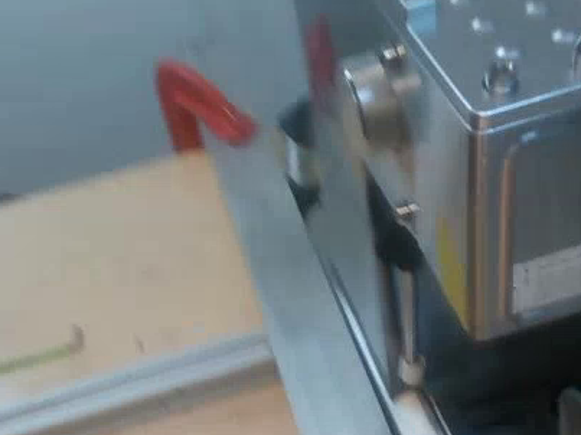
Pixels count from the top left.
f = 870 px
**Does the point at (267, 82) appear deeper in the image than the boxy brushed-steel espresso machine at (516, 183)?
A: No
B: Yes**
B

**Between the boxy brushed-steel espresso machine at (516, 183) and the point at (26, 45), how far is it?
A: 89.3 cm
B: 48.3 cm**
A

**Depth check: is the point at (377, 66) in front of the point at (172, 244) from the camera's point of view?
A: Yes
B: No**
A

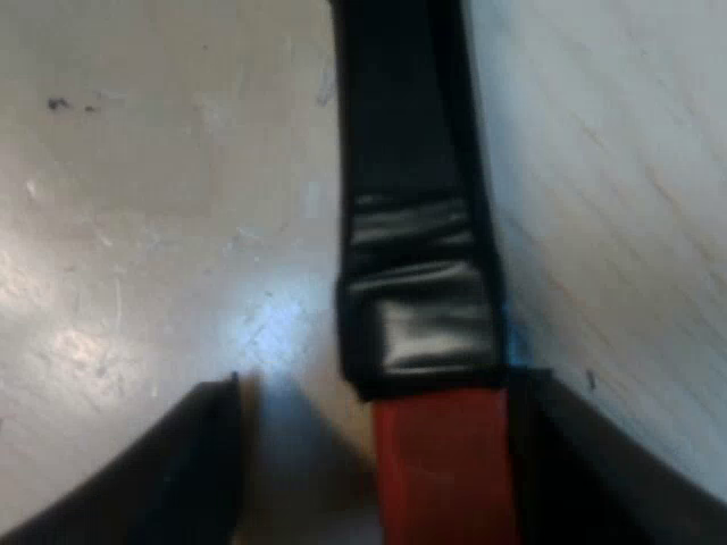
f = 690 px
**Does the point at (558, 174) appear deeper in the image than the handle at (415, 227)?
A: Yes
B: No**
A

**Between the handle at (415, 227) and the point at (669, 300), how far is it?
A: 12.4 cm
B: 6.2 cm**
B

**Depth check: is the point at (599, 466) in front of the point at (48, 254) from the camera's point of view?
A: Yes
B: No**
A

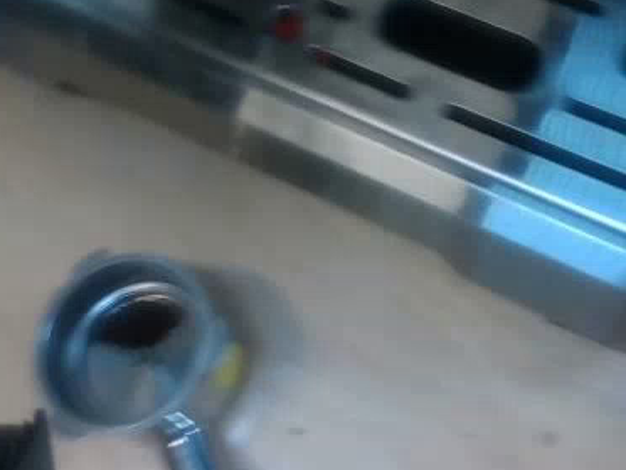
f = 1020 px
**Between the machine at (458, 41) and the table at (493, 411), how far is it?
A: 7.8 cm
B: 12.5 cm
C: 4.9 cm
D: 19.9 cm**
B

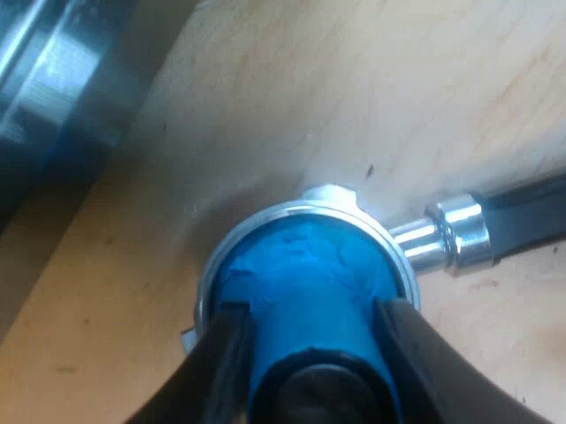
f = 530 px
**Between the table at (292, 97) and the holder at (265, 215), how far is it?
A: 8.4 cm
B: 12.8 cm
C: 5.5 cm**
C

